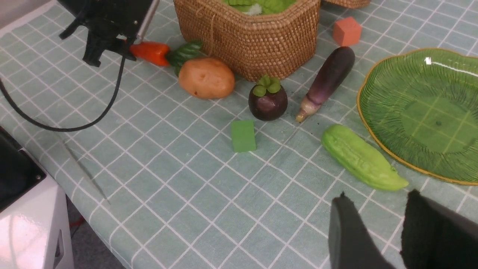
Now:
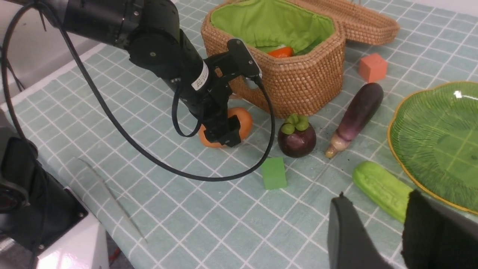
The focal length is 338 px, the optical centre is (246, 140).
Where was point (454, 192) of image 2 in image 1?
[417, 156]
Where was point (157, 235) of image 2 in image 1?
[120, 196]
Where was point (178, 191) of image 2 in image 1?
[143, 152]
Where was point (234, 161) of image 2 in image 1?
[203, 123]
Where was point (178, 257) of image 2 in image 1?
[142, 218]
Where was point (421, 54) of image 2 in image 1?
[395, 20]
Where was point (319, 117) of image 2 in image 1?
[291, 81]
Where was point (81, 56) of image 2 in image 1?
[39, 8]
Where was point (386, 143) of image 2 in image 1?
[355, 108]
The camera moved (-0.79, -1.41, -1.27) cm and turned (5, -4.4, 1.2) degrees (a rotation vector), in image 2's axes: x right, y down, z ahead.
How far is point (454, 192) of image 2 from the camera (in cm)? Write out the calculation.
Same point in image 1: (417, 156)
Lens distortion: small
Corrected for the turn = (417, 156) rotated by (-5, 4.4, -1.2) degrees = (453, 183)
Shift in y = 183 - 192 = -9 px, too small to triangulate
Depth by eye ≈ 47.6 cm
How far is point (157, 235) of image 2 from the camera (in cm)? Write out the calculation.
Same point in image 1: (120, 196)
Lens distortion: small
Corrected for the turn = (120, 196) rotated by (-5, 4.4, -1.2) degrees = (148, 227)
Shift in x = 148 - 157 = -9 px, too small to triangulate
Depth by eye ≈ 51.0 cm
